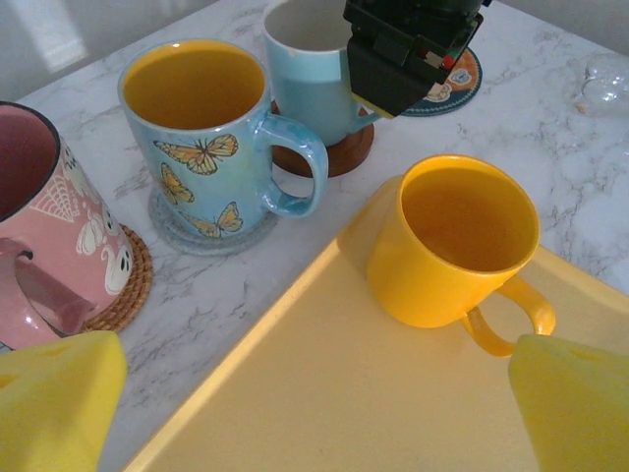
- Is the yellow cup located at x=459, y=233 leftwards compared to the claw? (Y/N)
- N
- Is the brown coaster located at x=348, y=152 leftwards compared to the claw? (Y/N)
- N
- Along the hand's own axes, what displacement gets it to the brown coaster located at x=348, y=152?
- right 2.6 cm, down 3.6 cm, forward 27.6 cm
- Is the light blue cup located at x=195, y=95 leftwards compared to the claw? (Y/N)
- Y
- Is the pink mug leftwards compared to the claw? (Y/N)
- Y
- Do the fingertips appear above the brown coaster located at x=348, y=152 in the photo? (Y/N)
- N
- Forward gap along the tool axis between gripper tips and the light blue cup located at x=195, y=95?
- 20.8 cm
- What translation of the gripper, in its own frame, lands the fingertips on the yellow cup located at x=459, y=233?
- right 10.2 cm, down 6.4 cm, forward 17.6 cm
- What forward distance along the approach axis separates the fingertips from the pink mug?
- 10.0 cm
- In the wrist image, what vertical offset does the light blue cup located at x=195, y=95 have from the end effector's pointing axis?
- up 2.5 cm
